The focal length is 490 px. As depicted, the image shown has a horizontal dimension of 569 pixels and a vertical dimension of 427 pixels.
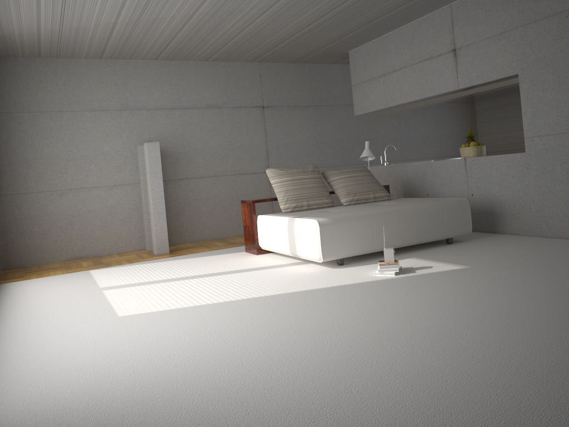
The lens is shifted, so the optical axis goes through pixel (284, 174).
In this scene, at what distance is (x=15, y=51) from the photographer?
7.10m

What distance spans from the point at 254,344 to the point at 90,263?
4.85m

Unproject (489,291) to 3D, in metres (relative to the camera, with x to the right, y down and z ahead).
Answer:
(1.53, 0.88, 3.67)

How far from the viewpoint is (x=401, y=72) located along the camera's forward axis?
776cm

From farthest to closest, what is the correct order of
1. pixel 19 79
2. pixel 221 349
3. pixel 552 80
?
pixel 19 79 > pixel 552 80 > pixel 221 349

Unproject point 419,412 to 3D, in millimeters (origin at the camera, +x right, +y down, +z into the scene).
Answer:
(546, 965, 1991)

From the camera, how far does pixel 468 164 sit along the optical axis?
6.71m

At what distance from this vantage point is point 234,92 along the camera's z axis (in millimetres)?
8933

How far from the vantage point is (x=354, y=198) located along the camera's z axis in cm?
661

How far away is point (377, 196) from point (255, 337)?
13.1ft

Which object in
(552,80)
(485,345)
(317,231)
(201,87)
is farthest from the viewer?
(201,87)

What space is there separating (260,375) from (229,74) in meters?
7.04

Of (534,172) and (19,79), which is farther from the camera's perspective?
(19,79)

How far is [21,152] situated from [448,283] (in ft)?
20.9

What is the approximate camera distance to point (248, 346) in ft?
9.69

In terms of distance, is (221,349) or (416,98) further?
(416,98)

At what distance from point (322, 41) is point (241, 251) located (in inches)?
146

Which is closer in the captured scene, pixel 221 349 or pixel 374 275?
pixel 221 349

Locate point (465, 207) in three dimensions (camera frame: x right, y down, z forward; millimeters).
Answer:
(2174, 402, 5905)

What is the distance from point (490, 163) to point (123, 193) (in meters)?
5.56

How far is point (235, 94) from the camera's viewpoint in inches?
352

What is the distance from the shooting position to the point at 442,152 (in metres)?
11.1

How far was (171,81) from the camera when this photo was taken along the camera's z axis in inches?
332
